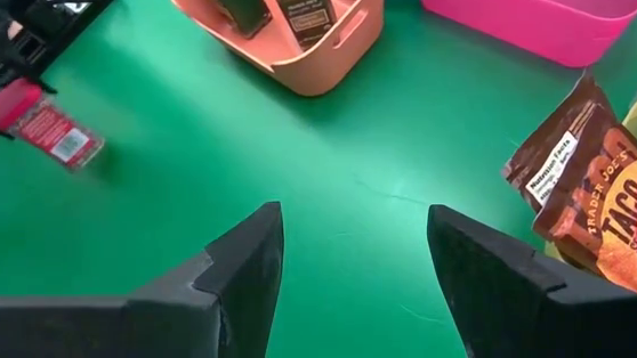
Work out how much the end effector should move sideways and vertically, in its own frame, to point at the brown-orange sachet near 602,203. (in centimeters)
It's 14.3 centimeters right and 3.9 centimeters down in the gripper's frame.

